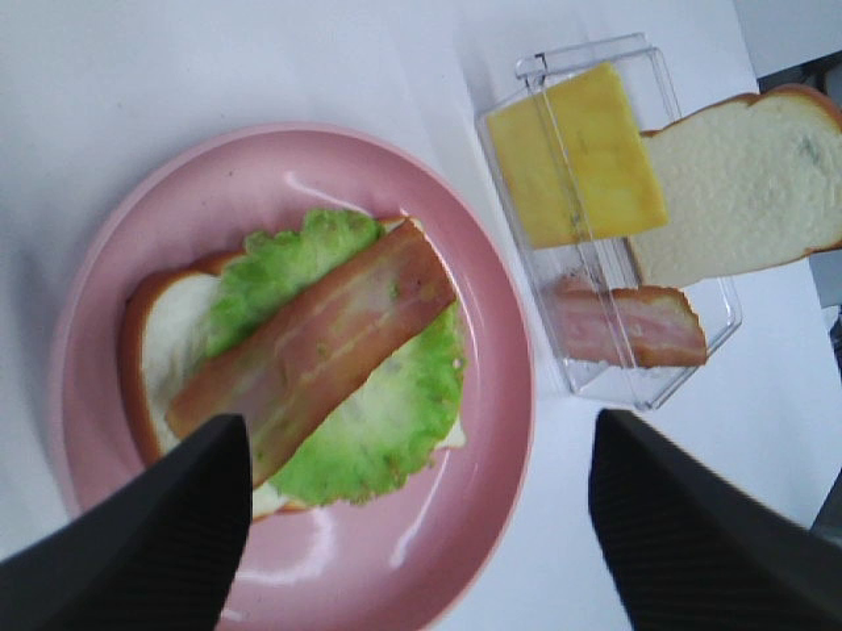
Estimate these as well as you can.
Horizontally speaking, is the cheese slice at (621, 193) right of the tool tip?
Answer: Yes.
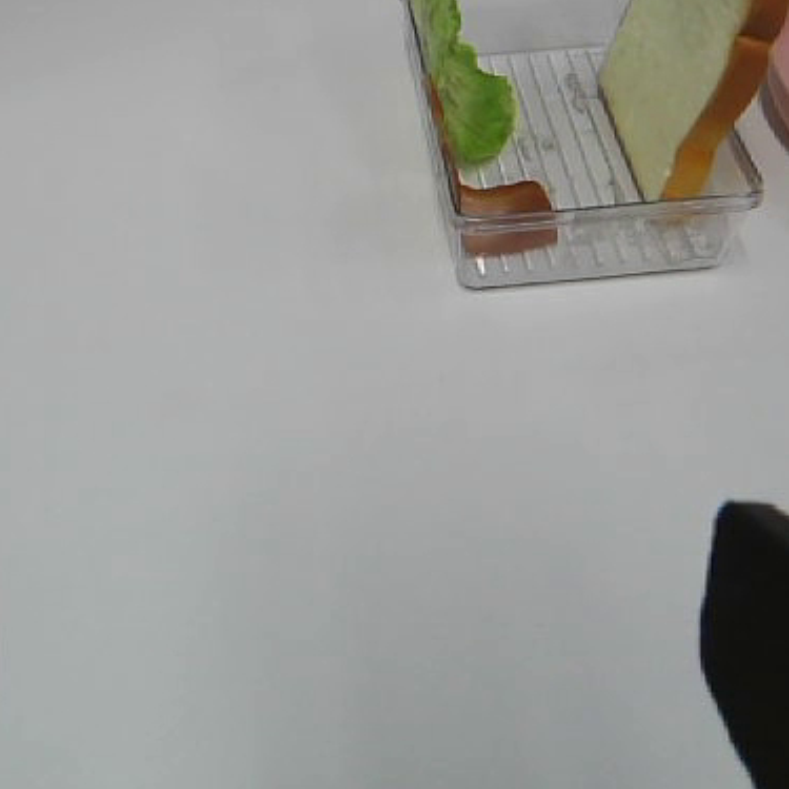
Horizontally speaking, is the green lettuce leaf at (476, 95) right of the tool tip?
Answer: Yes.
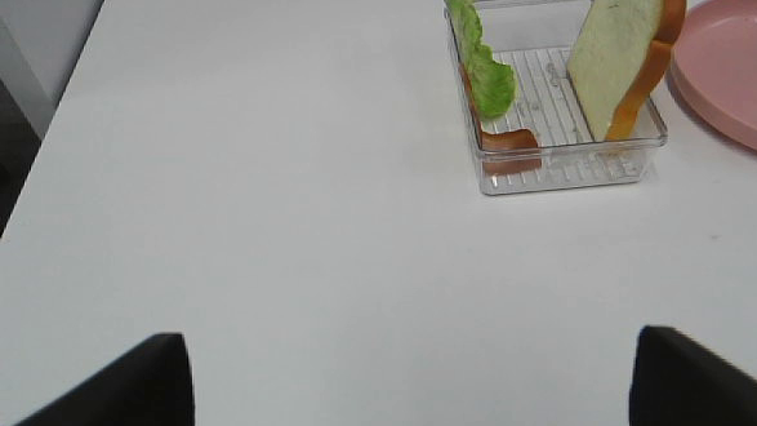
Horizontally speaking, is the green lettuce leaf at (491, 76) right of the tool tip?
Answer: Yes.
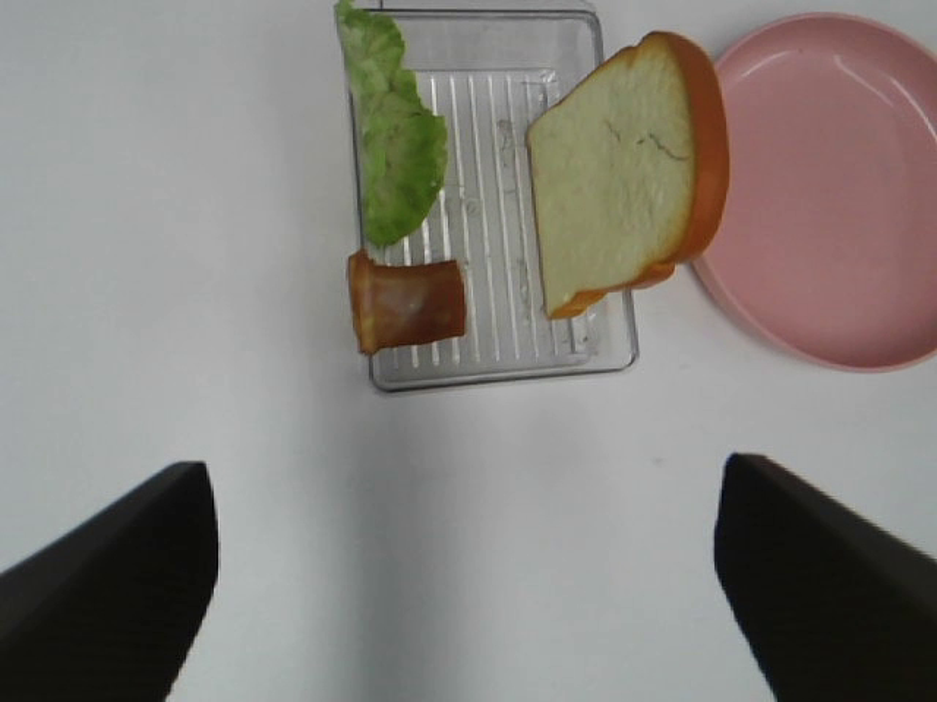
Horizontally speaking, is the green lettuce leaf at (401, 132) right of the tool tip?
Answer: No.
